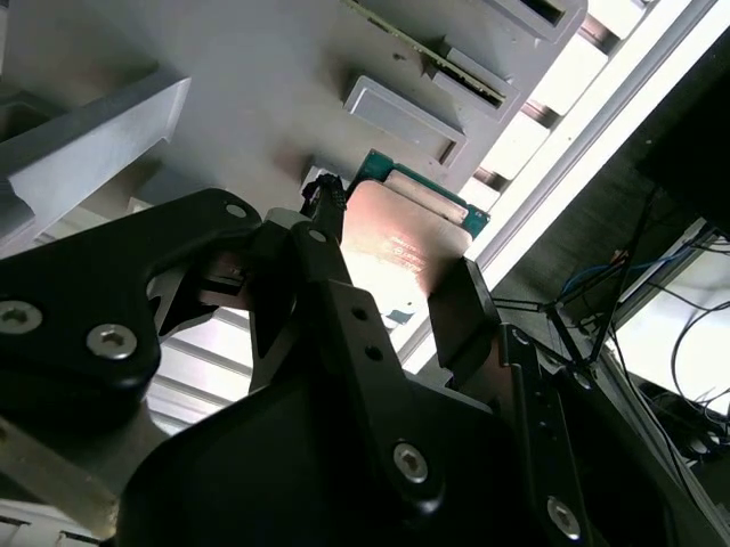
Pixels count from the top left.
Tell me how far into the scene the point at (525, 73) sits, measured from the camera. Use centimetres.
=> 20.5 cm
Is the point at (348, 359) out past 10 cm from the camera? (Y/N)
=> N
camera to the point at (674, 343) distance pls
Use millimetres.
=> 1262 mm
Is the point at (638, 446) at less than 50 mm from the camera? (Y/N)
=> N
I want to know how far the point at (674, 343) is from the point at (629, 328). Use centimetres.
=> 16.1 cm
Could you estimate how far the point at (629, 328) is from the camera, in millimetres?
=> 1229 mm
